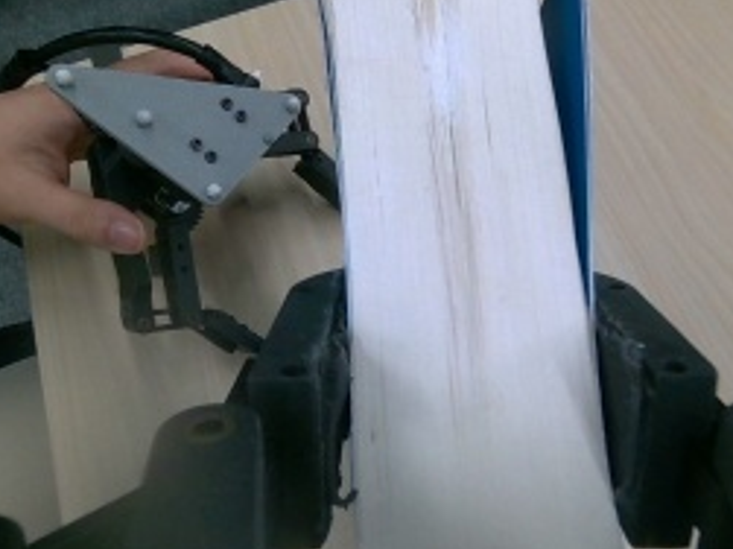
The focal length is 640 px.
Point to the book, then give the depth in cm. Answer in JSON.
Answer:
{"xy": [462, 316], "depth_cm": 8.8}

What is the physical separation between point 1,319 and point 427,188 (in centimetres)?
123.3

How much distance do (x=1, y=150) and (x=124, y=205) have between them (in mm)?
53

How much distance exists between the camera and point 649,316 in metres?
0.086

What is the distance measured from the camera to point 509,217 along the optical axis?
9.2 centimetres

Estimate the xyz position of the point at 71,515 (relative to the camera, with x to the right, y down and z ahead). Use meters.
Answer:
(-0.144, 0.118, 0.316)

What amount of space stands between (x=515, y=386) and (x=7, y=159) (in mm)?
263

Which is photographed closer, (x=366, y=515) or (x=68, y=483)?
(x=366, y=515)

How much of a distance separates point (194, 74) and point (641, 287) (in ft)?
0.813

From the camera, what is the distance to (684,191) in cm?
35.8

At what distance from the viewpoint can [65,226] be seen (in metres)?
0.271

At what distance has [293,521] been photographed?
78 mm

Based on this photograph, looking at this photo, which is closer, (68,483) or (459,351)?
(459,351)

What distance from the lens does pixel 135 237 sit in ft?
0.885

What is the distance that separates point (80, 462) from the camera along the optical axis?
0.326m

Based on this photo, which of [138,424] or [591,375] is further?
[138,424]

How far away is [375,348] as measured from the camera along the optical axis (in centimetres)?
8.8

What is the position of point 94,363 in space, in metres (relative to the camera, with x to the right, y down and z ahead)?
(-0.145, 0.048, 0.348)
